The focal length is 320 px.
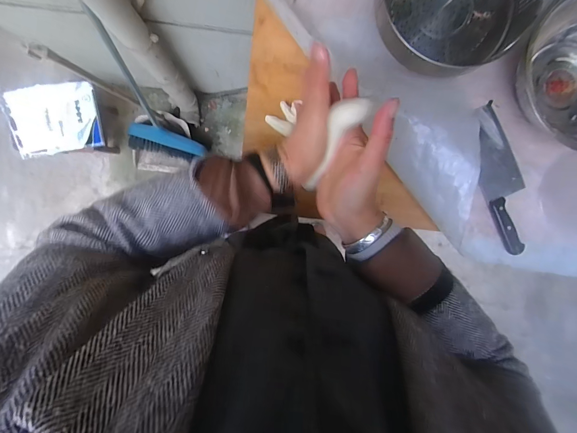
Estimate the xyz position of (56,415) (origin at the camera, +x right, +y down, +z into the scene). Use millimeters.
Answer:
(-105, 90, 143)

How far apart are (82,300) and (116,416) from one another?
0.317 ft

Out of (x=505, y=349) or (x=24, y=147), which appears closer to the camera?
(x=505, y=349)

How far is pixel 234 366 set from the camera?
185 mm

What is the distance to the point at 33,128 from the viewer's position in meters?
1.128

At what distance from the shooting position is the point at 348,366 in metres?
0.212

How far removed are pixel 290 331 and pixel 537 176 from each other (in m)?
0.676

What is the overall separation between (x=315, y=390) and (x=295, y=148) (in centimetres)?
22.5

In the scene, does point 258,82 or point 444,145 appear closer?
point 444,145

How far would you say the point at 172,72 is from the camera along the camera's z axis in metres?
1.037

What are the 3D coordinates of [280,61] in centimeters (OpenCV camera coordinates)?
(-1.5, -29.0, 59.0)

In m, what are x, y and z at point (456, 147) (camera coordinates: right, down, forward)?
(0.276, -0.113, 0.518)

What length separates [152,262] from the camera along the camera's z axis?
1.041 ft

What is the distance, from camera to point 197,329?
0.648 ft

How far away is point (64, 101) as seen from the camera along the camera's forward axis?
1.121m

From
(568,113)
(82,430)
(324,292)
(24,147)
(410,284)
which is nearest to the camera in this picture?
(82,430)

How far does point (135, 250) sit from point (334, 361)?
206mm

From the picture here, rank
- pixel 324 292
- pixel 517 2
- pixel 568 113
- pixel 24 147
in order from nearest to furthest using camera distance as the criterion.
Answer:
pixel 324 292 → pixel 517 2 → pixel 568 113 → pixel 24 147

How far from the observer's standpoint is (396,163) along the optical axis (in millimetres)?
575

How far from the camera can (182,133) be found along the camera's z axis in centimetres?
137.5

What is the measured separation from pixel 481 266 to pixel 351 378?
1841 mm

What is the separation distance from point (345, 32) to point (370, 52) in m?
0.062

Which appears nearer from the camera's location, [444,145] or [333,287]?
[333,287]
